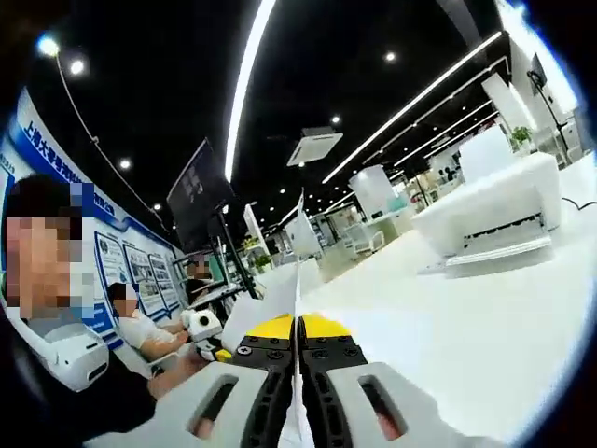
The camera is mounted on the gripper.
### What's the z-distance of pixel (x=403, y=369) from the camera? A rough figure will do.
Depth: 0.17 m.

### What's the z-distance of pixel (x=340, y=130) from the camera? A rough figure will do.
Depth: 3.51 m.

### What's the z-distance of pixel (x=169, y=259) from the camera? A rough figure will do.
Depth: 4.35 m.

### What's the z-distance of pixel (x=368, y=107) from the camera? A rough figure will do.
Depth: 3.20 m.

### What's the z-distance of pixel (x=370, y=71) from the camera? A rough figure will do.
Depth: 2.20 m.

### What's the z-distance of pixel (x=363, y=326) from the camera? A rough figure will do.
Depth: 0.34 m.

